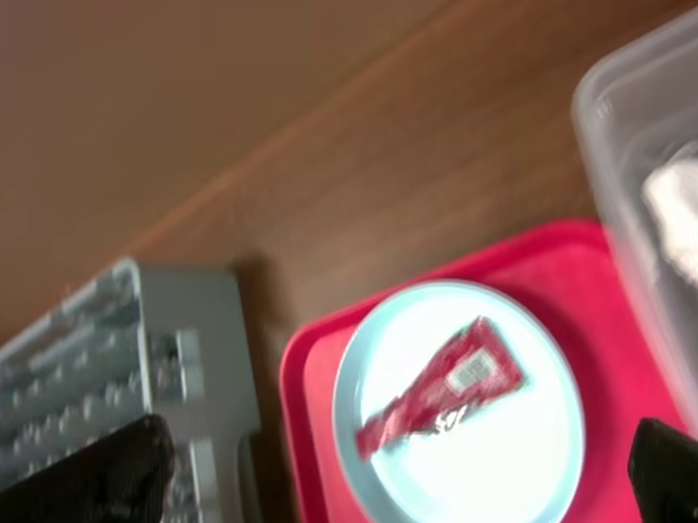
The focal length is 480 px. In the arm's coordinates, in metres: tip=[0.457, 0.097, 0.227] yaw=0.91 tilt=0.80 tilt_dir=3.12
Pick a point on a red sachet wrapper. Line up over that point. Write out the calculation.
Red sachet wrapper: pixel (471, 373)
Going straight down, the gripper lands at: (600, 382)
Error right in the image ≈ -0.079 m
Error up in the image ≈ 0.003 m
Image right, in the arm's axes = (cos(yaw), sin(yaw)) = (cos(0.91), sin(0.91)) = (0.614, 0.790)
Image up, in the arm's axes = (-sin(yaw), cos(yaw)) = (-0.790, 0.614)
Move = error right × image right + error up × image up = -0.079 × (0.614, 0.790) + 0.003 × (-0.790, 0.614) = (-0.051, -0.061) m
Target = tip + move = (0.457, 0.097) + (-0.051, -0.061) = (0.406, 0.036) m
Length of the move = √((-0.051)² + (-0.061)²) = 0.080 m
Lined up already (within 0.02 m)? 0.080 ≥ 0.02, so no
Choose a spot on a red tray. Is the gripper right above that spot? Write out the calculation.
Red tray: pixel (550, 267)
Going straight down, the gripper lands at: (600, 382)
Error right in the image ≈ -0.026 m
Error up in the image ≈ 0.073 m
Image right, in the arm's axes = (cos(yaw), sin(yaw)) = (cos(0.91), sin(0.91)) = (0.614, 0.790)
Image up, in the arm's axes = (-sin(yaw), cos(yaw)) = (-0.790, 0.614)
Move = error right × image right + error up × image up = -0.026 × (0.614, 0.790) + 0.073 × (-0.790, 0.614) = (-0.074, 0.024) m
Target = tip + move = (0.457, 0.097) + (-0.074, 0.024) = (0.383, 0.121) m
Length of the move = √((-0.074)² + 0.024²) = 0.078 m
Lined up (within 0.02 m)? 0.078 ≥ 0.02, so no
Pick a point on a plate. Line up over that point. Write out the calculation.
Plate: pixel (485, 476)
Going straight down, the gripper lands at: (600, 382)
Error right in the image ≈ -0.075 m
Error up in the image ≈ -0.063 m
Image right, in the arm's axes = (cos(yaw), sin(yaw)) = (cos(0.91), sin(0.91)) = (0.614, 0.790)
Image up, in the arm's axes = (-sin(yaw), cos(yaw)) = (-0.790, 0.614)
Move = error right × image right + error up × image up = -0.075 × (0.614, 0.790) + (-0.063) × (-0.790, 0.614) = (0.004, -0.098) m
Target = tip + move = (0.457, 0.097) + (0.004, -0.098) = (0.461, -0.001) m
Length of the move = √(0.004² + (-0.098)²) = 0.098 m
Lined up already (within 0.02 m)? 0.098 ≥ 0.02, so no
